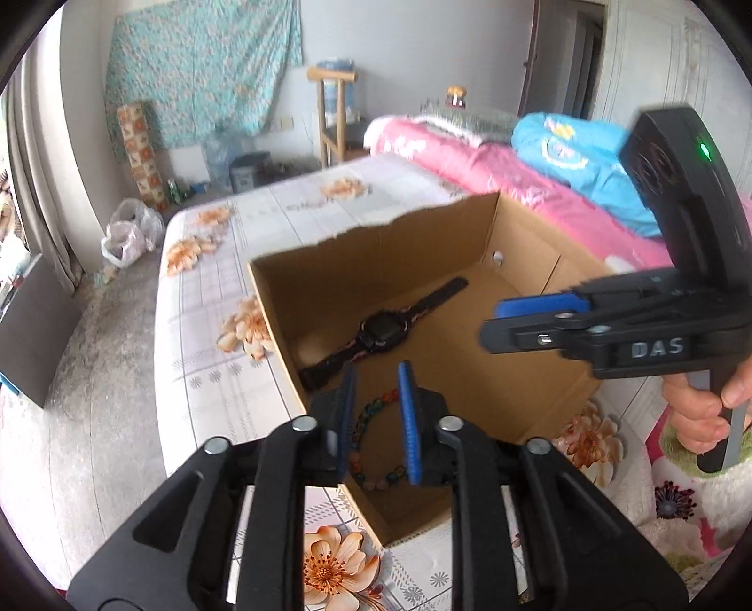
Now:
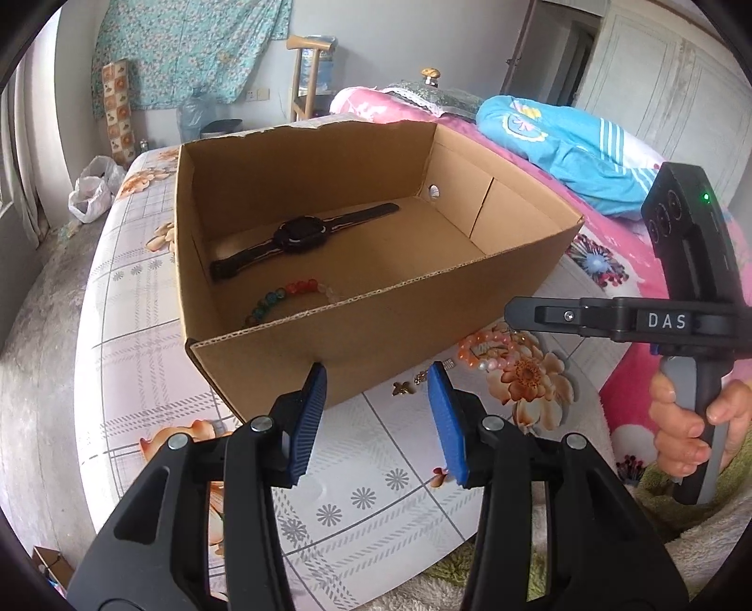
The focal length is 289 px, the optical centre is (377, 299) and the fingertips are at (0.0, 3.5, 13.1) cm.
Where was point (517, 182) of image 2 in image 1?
[585, 263]
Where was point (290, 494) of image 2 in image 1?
[409, 569]
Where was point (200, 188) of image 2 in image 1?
[278, 299]
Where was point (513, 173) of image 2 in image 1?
[580, 254]
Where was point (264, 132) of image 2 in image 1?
[337, 237]
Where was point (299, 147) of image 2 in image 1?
[373, 245]
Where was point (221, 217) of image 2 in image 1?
[299, 319]
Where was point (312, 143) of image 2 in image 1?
[386, 239]
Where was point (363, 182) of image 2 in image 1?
[432, 262]
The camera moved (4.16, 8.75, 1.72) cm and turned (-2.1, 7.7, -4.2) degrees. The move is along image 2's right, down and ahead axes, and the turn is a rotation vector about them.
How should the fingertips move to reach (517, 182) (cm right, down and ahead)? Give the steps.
Match in image 1: (585, 263)
Lens distortion: too large to triangulate
Estimated depth ~ 25.6 cm
Right of the camera ~ 14.5 cm
Down from the camera ~ -12.2 cm
From the fingertips = (right, down, depth) - fingertips = (14.5, -12.2, 25.6) - (0.0, 3.5, 13.1) = (14.5, -15.7, 12.5) cm
Would closing now pinch that exact spot? no
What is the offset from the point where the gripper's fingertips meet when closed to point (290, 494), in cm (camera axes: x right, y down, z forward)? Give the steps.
Match in image 1: (409, 569)
Lens distortion: too large to triangulate
Estimated depth ~ 14.0 cm
Right of the camera ~ -5.3 cm
Down from the camera ~ 11.8 cm
From the fingertips = (right, down, depth) - fingertips = (-5.3, 11.8, 14.0) - (0.0, 3.5, 13.1) = (-5.3, 8.3, 0.9) cm
Would closing now pinch that exact spot? no
